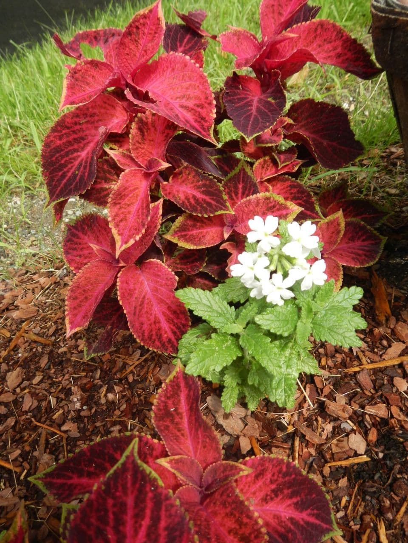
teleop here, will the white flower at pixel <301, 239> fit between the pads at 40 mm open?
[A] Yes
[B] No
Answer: [A] Yes
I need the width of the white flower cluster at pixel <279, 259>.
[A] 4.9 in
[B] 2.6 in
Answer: [B] 2.6 in
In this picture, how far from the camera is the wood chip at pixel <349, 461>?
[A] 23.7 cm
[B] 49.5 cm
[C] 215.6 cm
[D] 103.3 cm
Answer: [B] 49.5 cm
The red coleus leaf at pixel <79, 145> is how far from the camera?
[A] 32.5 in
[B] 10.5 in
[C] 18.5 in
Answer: [C] 18.5 in
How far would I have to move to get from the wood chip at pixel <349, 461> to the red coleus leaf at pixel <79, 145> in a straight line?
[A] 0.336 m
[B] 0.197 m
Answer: [A] 0.336 m
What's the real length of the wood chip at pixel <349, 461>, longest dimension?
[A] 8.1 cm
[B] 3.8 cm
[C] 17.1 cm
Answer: [B] 3.8 cm
